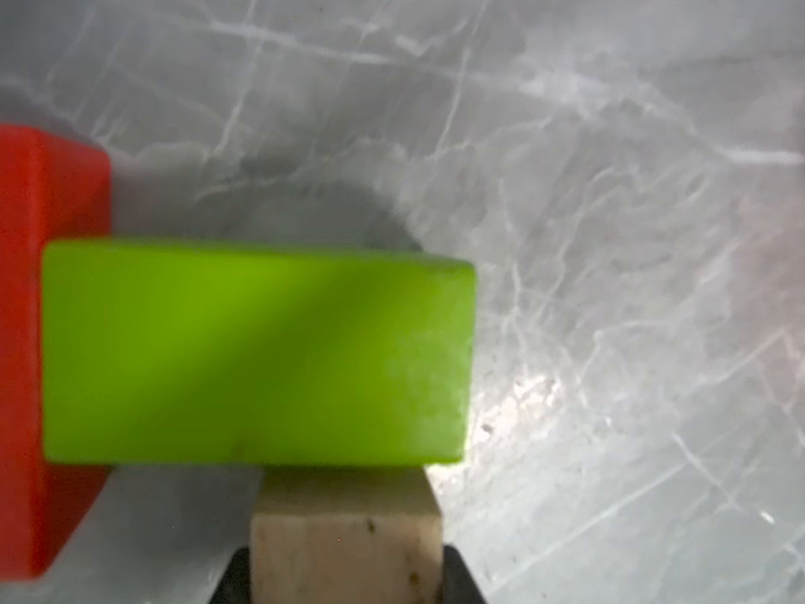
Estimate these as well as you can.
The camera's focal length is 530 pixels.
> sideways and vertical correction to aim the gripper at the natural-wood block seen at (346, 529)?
Left: 2 millimetres, then up: 26 millimetres.
